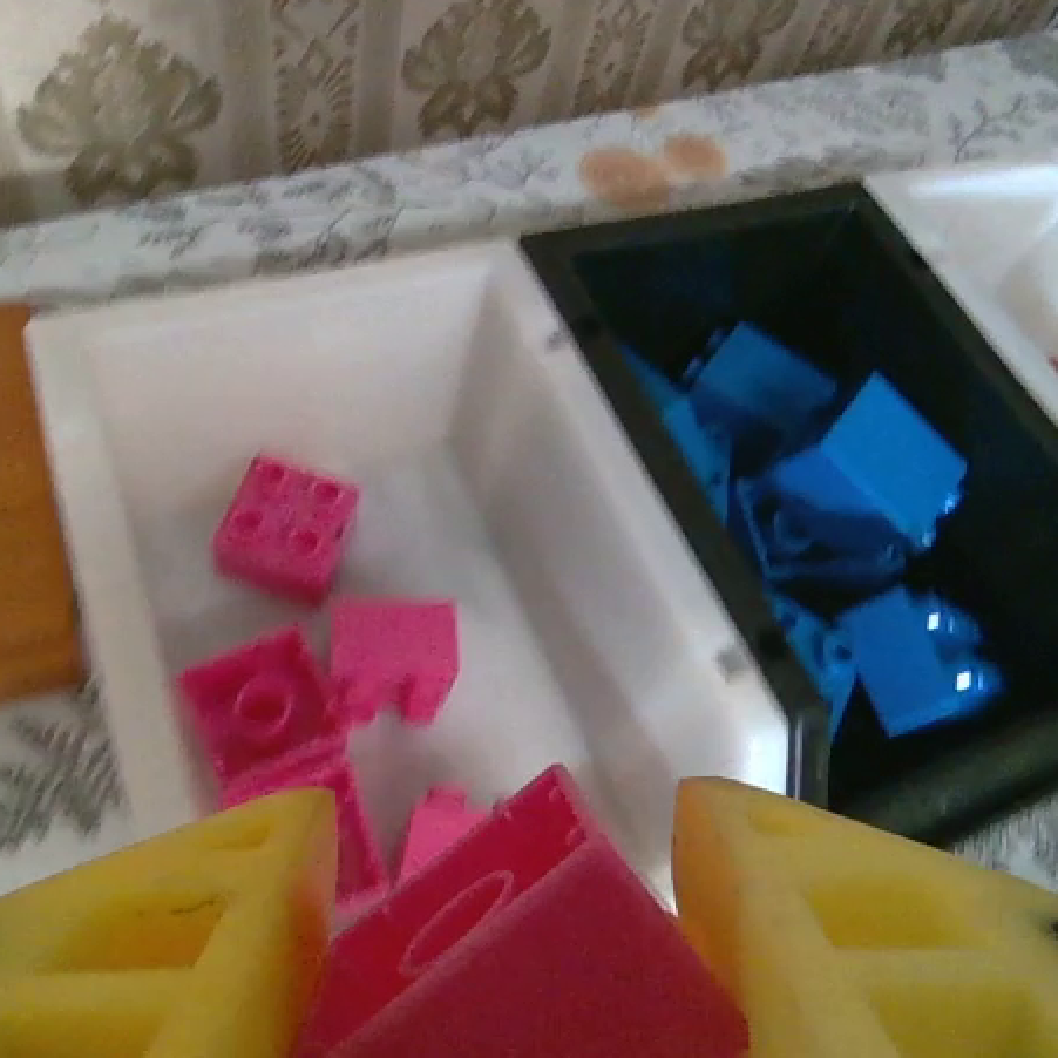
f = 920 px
With x counting up from the image's left edge, would assigning the blue lego seen at (916, 648)'s x to the magenta-pink lego seen at (285, 529) by mistake give an x that is too large or too small?
A) too small
B) too large
Answer:
B) too large
Would a left-to-right scan of this photo reach the blue lego seen at (916, 648) before the magenta-pink lego seen at (285, 529)?
A) yes
B) no
Answer:
B) no
If both were moved onto an empty tray, which would take up less of its surface, the magenta-pink lego seen at (285, 529) or the black shallow tray seen at (1040, 552)?
A) the black shallow tray
B) the magenta-pink lego
Answer:
B) the magenta-pink lego
Would a computed width ratio of the magenta-pink lego seen at (285, 529) over the black shallow tray seen at (1040, 552) above one be a mistake?
A) no
B) yes
Answer:
B) yes
